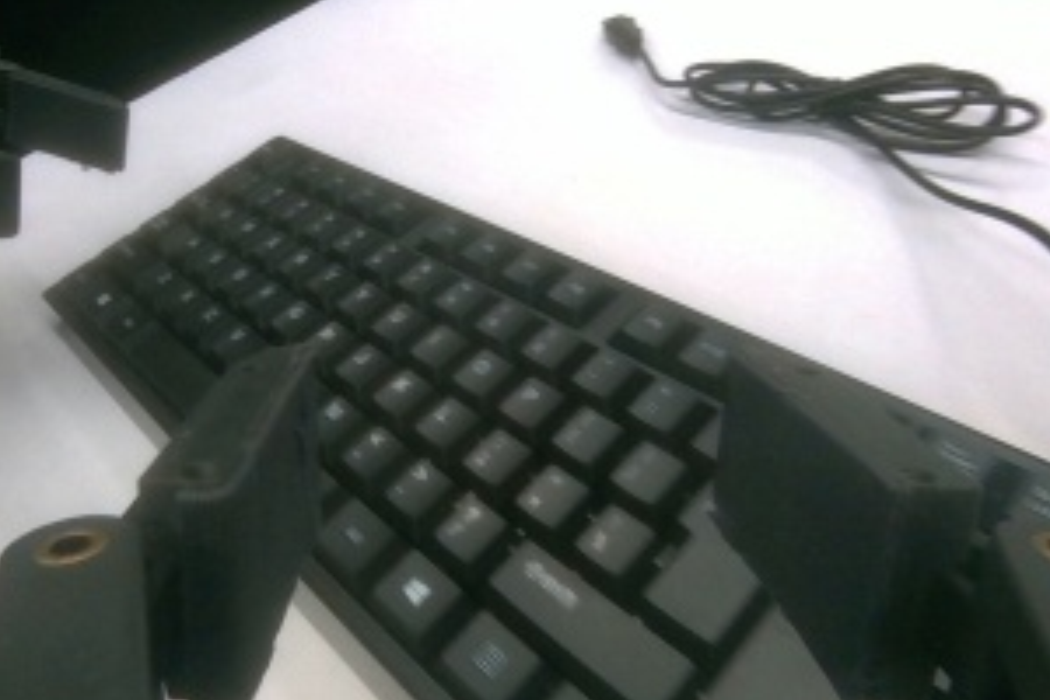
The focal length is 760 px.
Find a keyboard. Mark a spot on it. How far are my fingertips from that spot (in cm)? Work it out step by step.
Where the fingertips would meet: pixel (510, 391), depth ≈ 11.2 cm
Keyboard: pixel (526, 568), depth ≈ 17.2 cm
Ahead = object depth − fingertip depth = 17.2 − 11.2 = 6.0 cm
Right of the fingertips ≈ 0.9 cm
Down from the fingertips ≈ 4.4 cm
Total distance = √(ahead² + right² + down²) = √(6.0² + 0.9² + 4.4²) = 7.5 cm
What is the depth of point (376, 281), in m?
0.263
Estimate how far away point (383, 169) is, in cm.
35.4
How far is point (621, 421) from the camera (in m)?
0.197
